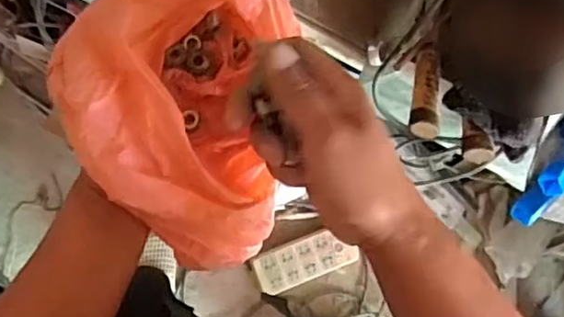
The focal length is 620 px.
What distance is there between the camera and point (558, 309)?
1.51 m

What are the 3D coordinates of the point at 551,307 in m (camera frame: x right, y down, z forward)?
(0.603, 0.338, 1.515)

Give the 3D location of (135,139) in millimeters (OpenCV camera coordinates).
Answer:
(-88, -12, 364)

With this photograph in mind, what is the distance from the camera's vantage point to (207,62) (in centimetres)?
40.2

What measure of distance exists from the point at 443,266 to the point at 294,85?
0.12 m

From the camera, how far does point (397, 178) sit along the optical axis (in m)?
0.33

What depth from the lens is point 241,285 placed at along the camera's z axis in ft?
4.30

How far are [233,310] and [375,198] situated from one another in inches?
40.90

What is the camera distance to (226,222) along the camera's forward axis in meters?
0.39

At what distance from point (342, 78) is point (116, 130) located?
0.436 feet

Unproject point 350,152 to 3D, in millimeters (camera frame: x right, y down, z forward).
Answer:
(34, -3, 328)

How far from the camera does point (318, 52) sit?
1.183 ft

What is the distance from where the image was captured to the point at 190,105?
0.40 meters

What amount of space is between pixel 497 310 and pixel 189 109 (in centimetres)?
21.0

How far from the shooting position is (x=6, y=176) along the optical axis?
1225 millimetres

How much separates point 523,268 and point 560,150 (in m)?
0.69

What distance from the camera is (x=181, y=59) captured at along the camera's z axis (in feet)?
1.30
